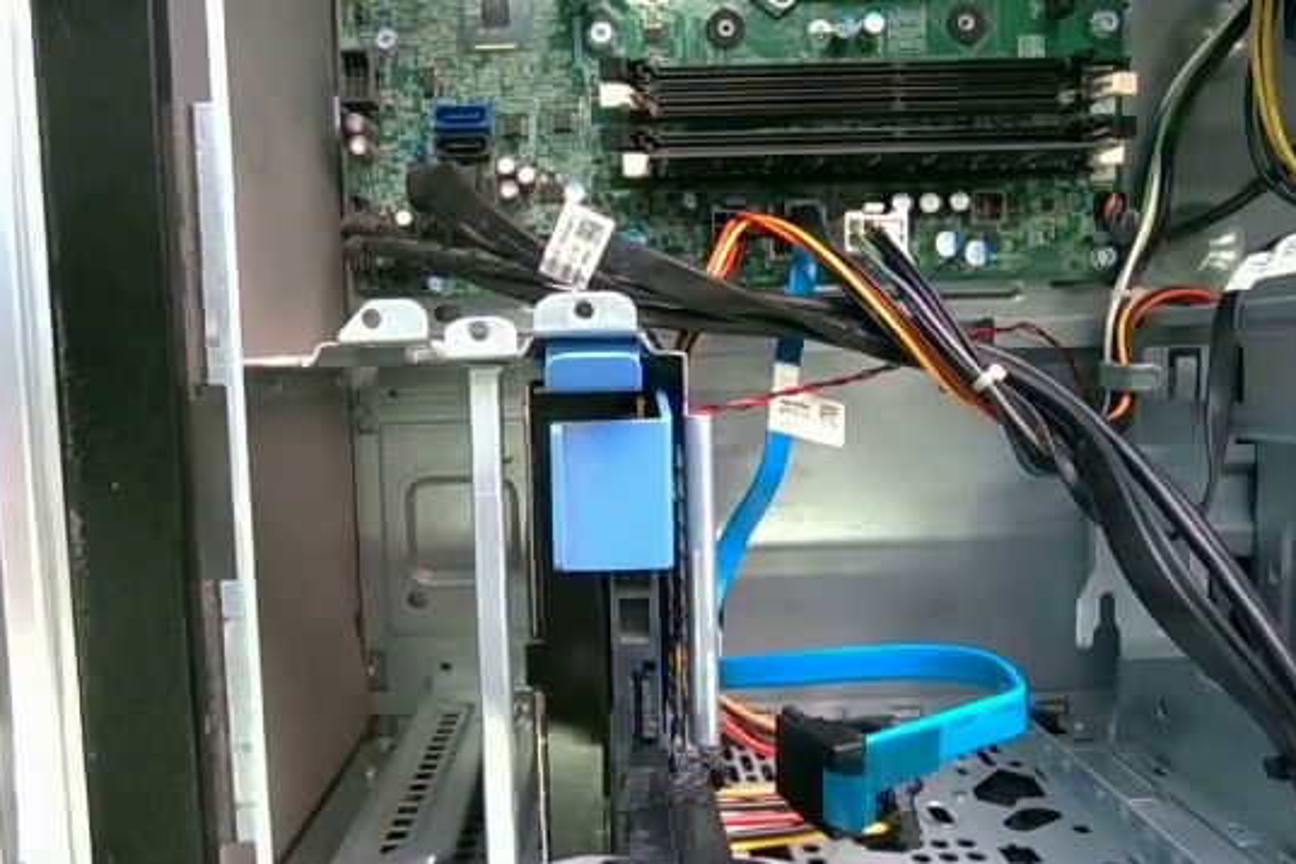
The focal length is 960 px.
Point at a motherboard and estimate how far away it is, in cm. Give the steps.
Pixel: (662, 37)
Endpoints: (343, 63), (1123, 63)
Span in the image = 1123 - 343 = 780 px
True span ~ 23.5 cm
Distance = focal length * true span / span in the image = 960 * 23.5 / 780 = 28.9 cm
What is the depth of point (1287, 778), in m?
0.199
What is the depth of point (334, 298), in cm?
28.5
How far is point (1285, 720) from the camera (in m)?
0.196
